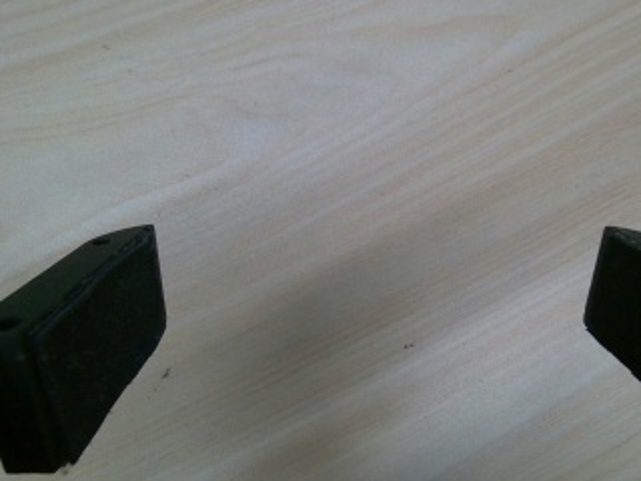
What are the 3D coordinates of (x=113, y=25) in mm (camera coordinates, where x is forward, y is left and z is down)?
(159, 74, -77)

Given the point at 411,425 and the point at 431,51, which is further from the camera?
the point at 431,51

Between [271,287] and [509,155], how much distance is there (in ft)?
0.329

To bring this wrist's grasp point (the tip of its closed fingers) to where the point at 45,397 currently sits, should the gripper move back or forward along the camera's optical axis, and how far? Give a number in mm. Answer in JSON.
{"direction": "back", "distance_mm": 50}

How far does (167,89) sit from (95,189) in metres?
0.043

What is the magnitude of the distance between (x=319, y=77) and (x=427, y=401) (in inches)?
4.75

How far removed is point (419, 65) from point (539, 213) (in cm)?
7.2

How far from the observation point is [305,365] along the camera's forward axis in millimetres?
143

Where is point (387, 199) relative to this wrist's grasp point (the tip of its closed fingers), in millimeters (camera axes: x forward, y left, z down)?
(43, -8, -17)

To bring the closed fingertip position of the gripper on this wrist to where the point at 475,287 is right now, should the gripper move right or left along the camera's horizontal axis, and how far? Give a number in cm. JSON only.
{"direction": "right", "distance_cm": 3.9}

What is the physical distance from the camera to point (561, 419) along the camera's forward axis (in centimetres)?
14.4

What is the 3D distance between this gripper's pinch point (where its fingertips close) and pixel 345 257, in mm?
40

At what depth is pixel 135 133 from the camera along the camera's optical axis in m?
0.153

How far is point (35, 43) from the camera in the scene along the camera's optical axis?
157 mm

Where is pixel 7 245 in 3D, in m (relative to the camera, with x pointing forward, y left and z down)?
(0.145, 0.101, 0.002)

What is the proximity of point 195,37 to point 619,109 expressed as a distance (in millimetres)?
166

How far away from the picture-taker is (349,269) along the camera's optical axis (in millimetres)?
149

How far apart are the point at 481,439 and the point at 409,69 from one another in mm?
135

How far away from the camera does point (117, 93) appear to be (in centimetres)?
15.5

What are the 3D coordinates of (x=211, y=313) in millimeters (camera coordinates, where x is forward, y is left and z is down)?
(144, 35, 24)

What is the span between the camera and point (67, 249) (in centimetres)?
14.5

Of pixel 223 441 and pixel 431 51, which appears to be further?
pixel 431 51

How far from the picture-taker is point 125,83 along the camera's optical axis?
0.512 feet

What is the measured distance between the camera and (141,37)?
0.159 meters
